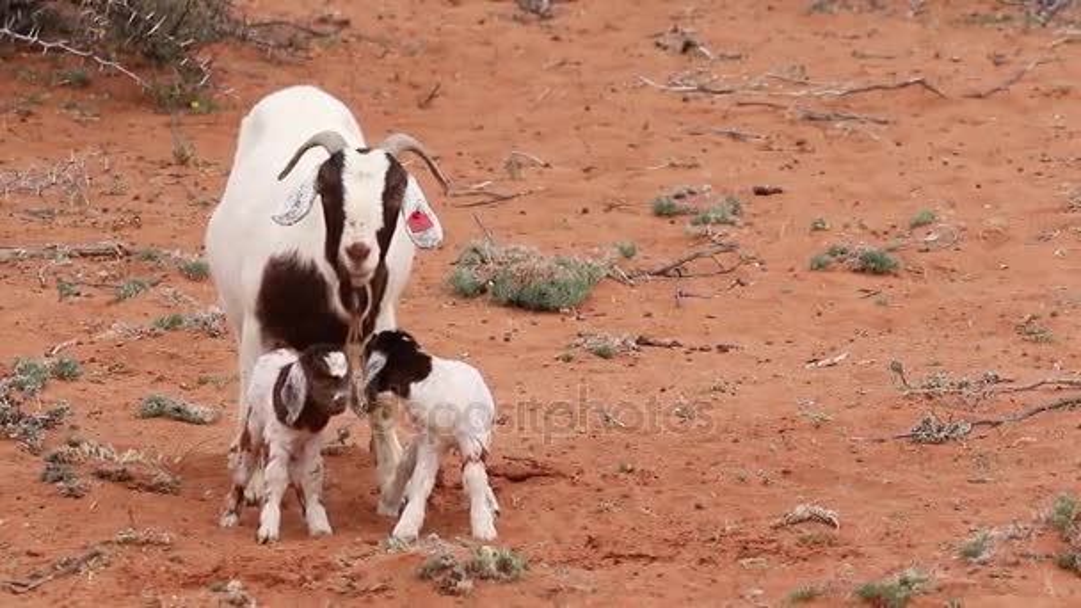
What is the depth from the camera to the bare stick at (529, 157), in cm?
1389.1
